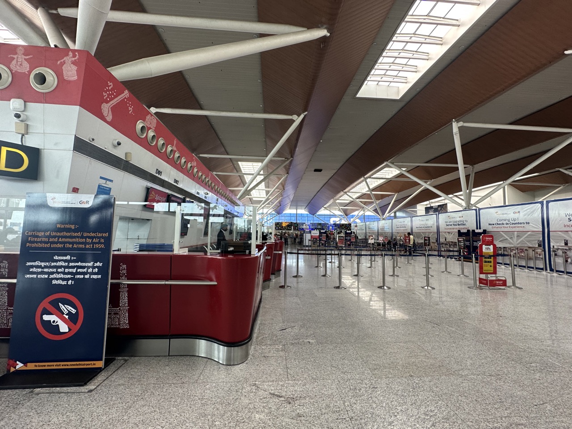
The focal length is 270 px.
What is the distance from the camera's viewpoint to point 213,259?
10.9ft

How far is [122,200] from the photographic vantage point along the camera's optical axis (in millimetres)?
5480

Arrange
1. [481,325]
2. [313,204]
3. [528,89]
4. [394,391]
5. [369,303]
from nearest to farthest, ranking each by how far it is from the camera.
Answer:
1. [394,391]
2. [481,325]
3. [369,303]
4. [528,89]
5. [313,204]

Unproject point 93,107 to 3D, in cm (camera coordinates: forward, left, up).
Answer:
(434, 304, 169)

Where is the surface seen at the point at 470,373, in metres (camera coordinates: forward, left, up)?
(2.97, -2.00, -1.72)

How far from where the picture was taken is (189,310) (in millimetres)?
3430

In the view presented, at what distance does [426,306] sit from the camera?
593cm

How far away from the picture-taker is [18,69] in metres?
3.89

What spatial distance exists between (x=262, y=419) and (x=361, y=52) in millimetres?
9072

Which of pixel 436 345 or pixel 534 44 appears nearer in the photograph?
pixel 436 345

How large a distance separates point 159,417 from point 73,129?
399cm

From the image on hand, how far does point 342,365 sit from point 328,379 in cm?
38

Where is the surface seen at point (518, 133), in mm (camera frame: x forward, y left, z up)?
(15172, -12860, 4460)

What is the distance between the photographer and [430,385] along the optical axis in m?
2.73

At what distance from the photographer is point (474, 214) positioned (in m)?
16.5

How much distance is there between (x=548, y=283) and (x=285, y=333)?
393 inches

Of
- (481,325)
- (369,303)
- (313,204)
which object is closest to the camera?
(481,325)

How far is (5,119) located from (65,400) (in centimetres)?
386

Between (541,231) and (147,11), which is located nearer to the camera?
(147,11)

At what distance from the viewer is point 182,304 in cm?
342

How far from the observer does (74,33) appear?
7.44m

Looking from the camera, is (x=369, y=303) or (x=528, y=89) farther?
(x=528, y=89)

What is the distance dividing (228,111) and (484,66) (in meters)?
10.1
